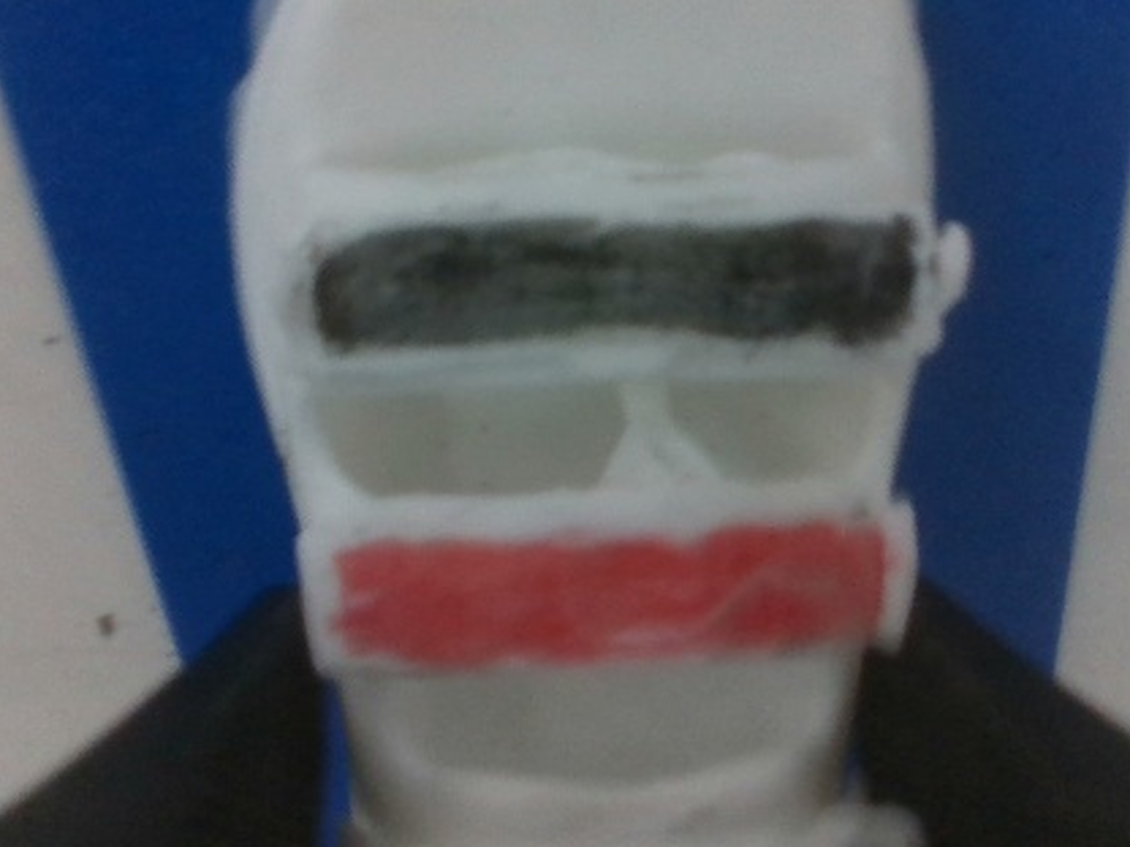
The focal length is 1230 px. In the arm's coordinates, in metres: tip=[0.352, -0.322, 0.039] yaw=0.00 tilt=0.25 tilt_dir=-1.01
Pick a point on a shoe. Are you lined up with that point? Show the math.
Shoe: at (607, 386)
Where the gripper would land: (591, 679)
Error right in the picture ~ 0.002 m
Error up in the picture ~ 0.036 m
Picture right, in the arm's axes = (cos(yaw), sin(yaw)) = (cos(0.00), sin(0.00)) = (1.000, 0.000)
Picture up, in the arm's axes = (-sin(yaw), cos(yaw)) = (0.000, 1.000)
Move = error right * picture right + error up * picture up = 0.002 * (1.000, 0.000) + 0.036 * (0.000, 1.000) = (0.002, 0.036) m
Goal = tip + move = (0.352, -0.322) + (0.002, 0.036) = (0.354, -0.286) m
Distance to move = sqrt(0.002**2 + 0.036**2) = 0.036 m
Lined up (within 0.02 m)? 0.036 >= 0.02, so no
